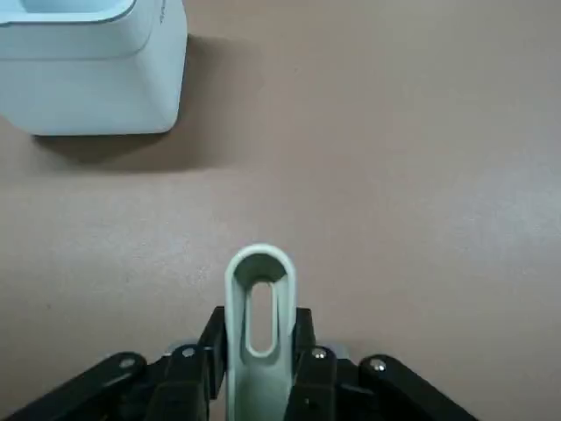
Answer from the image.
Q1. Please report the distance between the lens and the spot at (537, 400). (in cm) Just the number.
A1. 22.5

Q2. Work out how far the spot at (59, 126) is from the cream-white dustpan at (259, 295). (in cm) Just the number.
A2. 21.5

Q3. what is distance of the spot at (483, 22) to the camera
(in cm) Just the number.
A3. 36.9

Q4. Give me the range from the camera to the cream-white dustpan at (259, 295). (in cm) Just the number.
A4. 24.9

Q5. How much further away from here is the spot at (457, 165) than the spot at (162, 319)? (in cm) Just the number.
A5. 5.5

